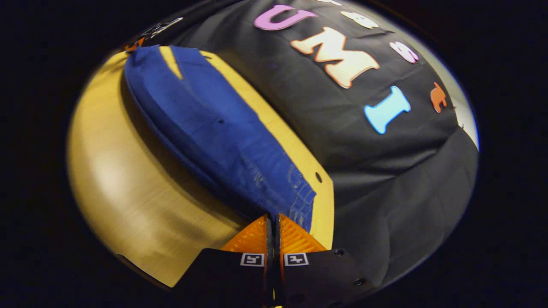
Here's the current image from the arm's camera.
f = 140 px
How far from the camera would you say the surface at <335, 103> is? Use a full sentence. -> Measured from the camera, the surface at <335, 103> is 53.3 cm away.
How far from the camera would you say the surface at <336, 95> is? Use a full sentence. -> Measured from the camera, the surface at <336, 95> is 51.2 cm away.
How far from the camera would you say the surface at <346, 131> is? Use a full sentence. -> Measured from the camera, the surface at <346, 131> is 57.4 cm away.
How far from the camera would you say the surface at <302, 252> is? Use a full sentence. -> Measured from the camera, the surface at <302, 252> is 7.2 cm away.
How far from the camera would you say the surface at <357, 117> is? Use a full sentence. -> Measured from the camera, the surface at <357, 117> is 52.6 cm away.
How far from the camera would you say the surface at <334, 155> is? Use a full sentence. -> Measured from the camera, the surface at <334, 155> is 66.4 cm away.
